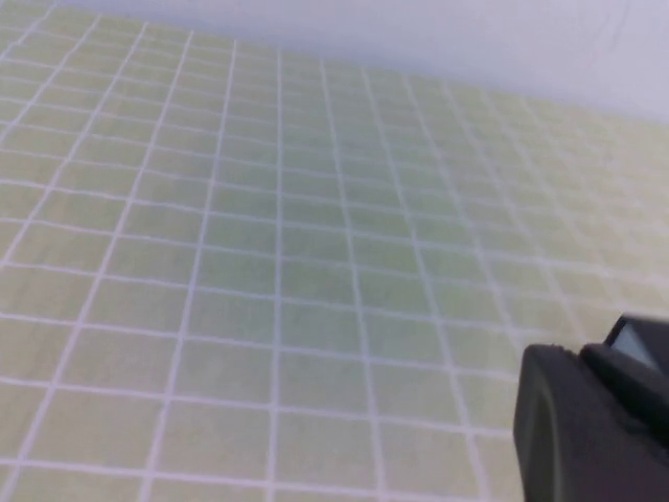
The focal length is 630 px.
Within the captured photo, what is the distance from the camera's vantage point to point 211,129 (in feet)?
1.709

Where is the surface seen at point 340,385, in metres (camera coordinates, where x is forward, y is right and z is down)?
(0.317, 0.005, 0.063)

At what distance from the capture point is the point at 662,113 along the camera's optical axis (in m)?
0.782

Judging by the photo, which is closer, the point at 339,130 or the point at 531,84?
the point at 339,130

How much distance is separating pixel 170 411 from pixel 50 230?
15.5 centimetres

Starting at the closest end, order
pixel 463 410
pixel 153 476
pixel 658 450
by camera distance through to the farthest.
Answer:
1. pixel 658 450
2. pixel 153 476
3. pixel 463 410

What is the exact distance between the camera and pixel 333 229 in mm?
432

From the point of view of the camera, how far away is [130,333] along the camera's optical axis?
1.052ft

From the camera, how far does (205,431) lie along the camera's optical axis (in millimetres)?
280

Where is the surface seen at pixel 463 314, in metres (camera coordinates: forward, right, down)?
(0.382, 0.080, 0.033)

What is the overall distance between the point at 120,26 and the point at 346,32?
245 millimetres

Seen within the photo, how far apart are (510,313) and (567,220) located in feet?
0.504

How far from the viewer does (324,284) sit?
1.243 ft

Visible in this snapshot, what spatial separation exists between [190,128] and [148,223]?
0.145 metres

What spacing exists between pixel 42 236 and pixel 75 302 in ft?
0.207

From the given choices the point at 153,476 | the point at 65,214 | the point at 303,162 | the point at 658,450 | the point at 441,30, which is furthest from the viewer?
the point at 441,30

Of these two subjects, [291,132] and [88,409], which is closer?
[88,409]

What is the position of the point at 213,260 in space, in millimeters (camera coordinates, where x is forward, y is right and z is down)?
(378, -70, 1)

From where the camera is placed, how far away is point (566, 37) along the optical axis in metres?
0.733

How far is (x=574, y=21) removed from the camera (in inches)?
28.46

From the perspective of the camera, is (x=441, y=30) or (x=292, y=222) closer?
(x=292, y=222)

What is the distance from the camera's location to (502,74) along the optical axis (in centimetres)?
75.5

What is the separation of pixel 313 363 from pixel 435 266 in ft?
0.429
